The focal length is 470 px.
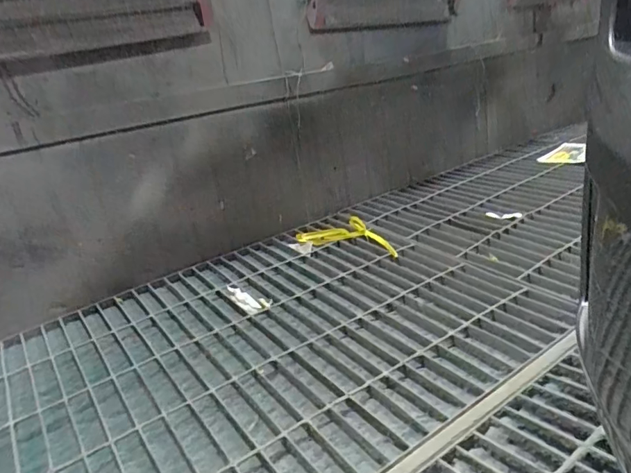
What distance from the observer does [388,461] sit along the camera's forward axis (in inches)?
26.74

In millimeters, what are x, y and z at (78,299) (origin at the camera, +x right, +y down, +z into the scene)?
(-594, 158, 1238)

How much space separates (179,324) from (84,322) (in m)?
0.256

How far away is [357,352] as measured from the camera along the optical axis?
3.182 feet

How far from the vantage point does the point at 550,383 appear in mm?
776

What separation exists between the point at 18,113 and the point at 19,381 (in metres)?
0.579

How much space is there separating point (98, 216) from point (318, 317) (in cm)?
63.4

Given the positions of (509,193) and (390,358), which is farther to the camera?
(509,193)

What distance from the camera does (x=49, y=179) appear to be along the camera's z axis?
1.182 meters

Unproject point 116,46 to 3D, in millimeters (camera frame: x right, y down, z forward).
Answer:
(-467, -451, 1159)

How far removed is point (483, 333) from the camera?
93.4 cm

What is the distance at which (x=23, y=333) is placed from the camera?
46.54 inches

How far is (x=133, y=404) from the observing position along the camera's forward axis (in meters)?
0.933

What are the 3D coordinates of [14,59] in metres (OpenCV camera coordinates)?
(-0.628, -0.371, 1.044)

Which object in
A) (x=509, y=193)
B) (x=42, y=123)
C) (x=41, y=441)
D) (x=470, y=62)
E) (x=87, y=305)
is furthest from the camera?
(x=470, y=62)

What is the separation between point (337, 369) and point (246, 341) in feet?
0.769

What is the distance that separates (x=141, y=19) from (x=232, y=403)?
953 millimetres

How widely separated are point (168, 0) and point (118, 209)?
544mm

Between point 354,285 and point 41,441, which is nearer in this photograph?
point 41,441

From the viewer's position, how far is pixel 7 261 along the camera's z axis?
45.90 inches

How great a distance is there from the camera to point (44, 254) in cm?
120.2

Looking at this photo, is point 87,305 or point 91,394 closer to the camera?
point 91,394

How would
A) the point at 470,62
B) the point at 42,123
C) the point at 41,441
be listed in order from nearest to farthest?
the point at 41,441 → the point at 42,123 → the point at 470,62
